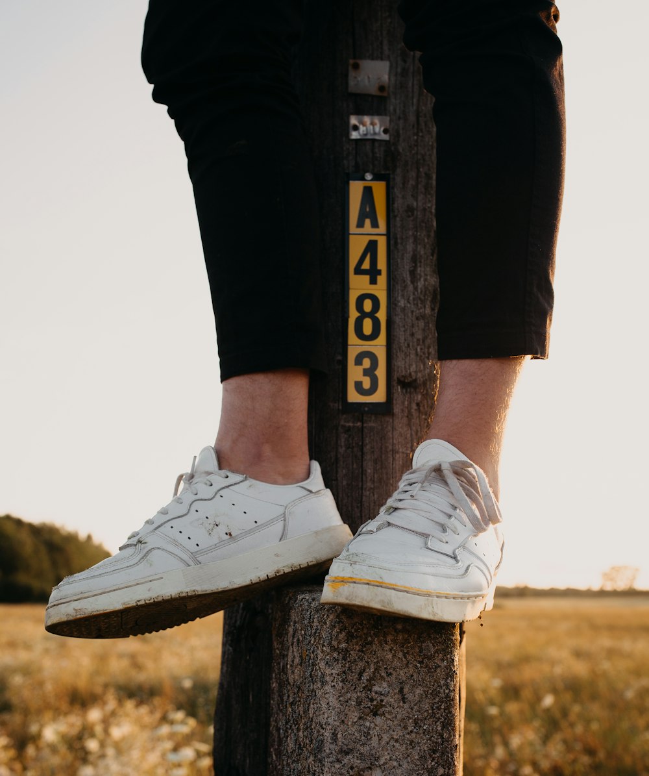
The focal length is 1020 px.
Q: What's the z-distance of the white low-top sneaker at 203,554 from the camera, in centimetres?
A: 88.9
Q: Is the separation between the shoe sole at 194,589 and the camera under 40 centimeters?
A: nope
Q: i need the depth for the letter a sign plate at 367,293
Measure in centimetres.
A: 108.1
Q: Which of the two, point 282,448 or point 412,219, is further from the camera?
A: point 412,219
